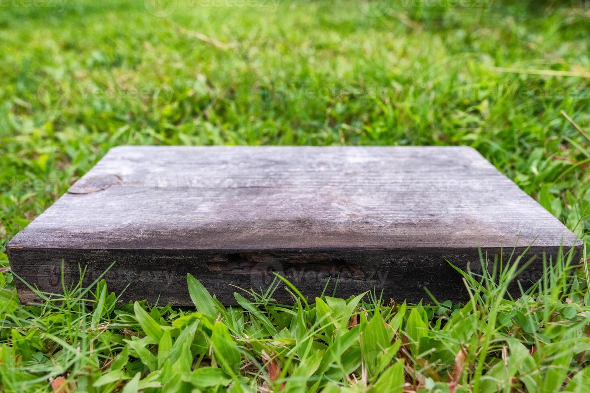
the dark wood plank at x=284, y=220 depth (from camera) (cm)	35.1
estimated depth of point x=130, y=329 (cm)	33.8
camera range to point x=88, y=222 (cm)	35.1
